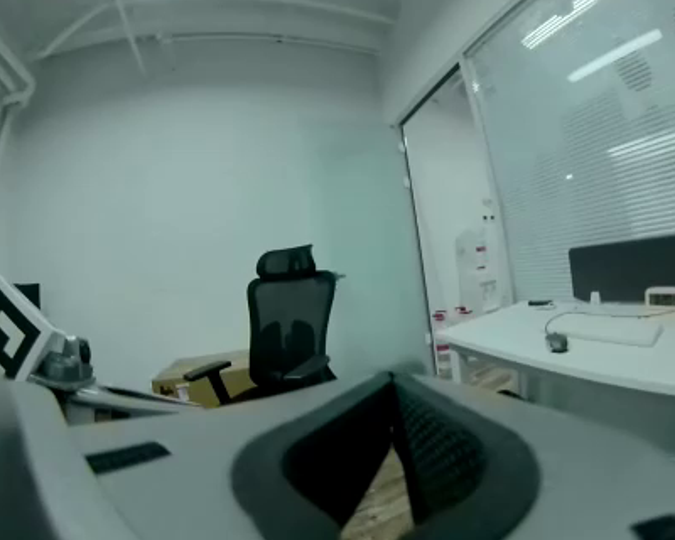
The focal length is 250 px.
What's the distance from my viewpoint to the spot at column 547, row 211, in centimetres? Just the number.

92.2

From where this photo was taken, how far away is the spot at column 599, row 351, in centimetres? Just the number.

41.0

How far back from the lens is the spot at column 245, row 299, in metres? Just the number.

1.932

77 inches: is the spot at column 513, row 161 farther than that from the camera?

Nope

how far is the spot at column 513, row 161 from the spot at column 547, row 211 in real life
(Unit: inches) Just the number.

13.5

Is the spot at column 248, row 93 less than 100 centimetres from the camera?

Nope

